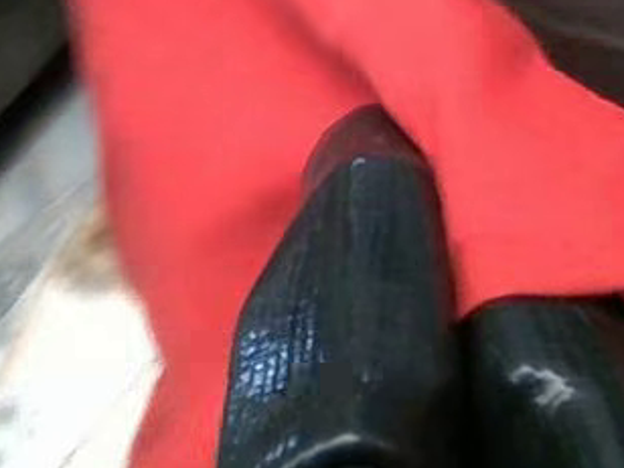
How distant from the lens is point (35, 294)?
1025mm

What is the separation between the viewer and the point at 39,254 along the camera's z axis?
3.390 feet

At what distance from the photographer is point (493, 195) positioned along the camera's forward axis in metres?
0.07

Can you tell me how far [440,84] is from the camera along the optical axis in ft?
0.25

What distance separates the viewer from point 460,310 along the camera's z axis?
6.0cm

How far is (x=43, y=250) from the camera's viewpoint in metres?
1.03

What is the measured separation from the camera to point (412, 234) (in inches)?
2.45

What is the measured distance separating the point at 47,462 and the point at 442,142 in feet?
3.03

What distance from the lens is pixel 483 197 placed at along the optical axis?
0.07 m

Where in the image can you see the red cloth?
(310,67)

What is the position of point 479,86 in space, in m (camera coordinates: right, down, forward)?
(0.015, -0.014, 0.074)

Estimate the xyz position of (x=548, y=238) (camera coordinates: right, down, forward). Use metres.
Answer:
(0.018, 0.000, 0.061)
